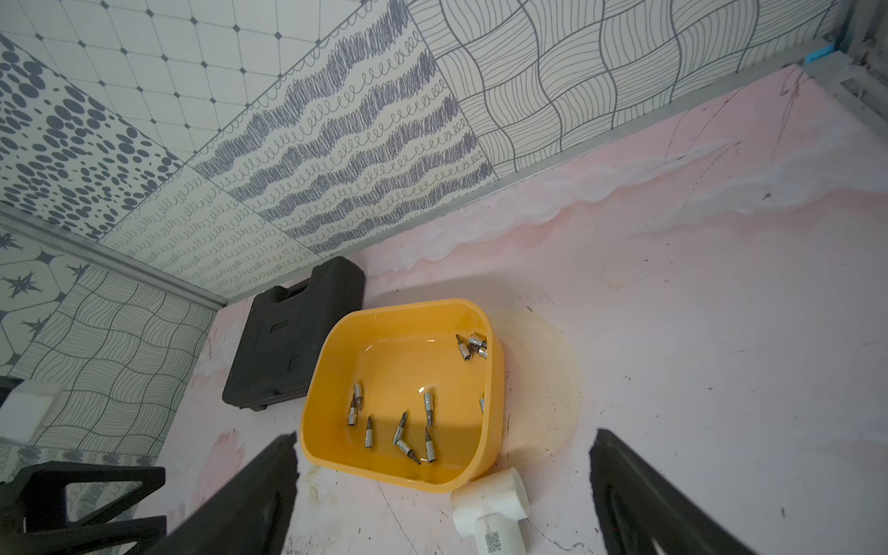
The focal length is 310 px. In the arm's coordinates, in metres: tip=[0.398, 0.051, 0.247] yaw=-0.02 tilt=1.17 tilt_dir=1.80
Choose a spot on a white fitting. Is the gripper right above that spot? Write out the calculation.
White fitting: at (488, 505)
Spot straight below the gripper: (583, 495)
Offset right in the image: about -0.070 m
Offset up in the image: about -0.007 m
Image right, in the arm's axes = (cos(yaw), sin(yaw)) = (cos(-0.02), sin(-0.02)) = (1.000, -0.020)
Image up, in the arm's axes = (-sin(yaw), cos(yaw)) = (0.020, 1.000)
Move = offset right * image right + offset up * image up = -0.070 * (1.000, -0.020) + (-0.007) * (0.020, 1.000) = (-0.070, -0.006) m
Target = tip + move = (0.398, 0.051) + (-0.070, -0.006) = (0.328, 0.045) m
Distance to move = sqrt((-0.070)^2 + (-0.006)^2) = 0.070 m
Lined up (within 0.02 m)? 0.070 >= 0.02, so no
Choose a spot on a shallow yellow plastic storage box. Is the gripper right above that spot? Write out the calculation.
Shallow yellow plastic storage box: at (393, 348)
Spot straight below the gripper: (583, 495)
Offset right in the image: about -0.206 m
Offset up in the image: about 0.160 m
Image right, in the arm's axes = (cos(yaw), sin(yaw)) = (cos(-0.02), sin(-0.02)) = (1.000, -0.020)
Image up, in the arm's axes = (-sin(yaw), cos(yaw)) = (0.020, 1.000)
Move = offset right * image right + offset up * image up = -0.206 * (1.000, -0.020) + 0.160 * (0.020, 1.000) = (-0.203, 0.164) m
Target = tip + move = (0.398, 0.051) + (-0.203, 0.164) = (0.195, 0.215) m
Distance to move = sqrt((-0.203)^2 + 0.164^2) = 0.261 m
Lined up (within 0.02 m)? 0.261 >= 0.02, so no
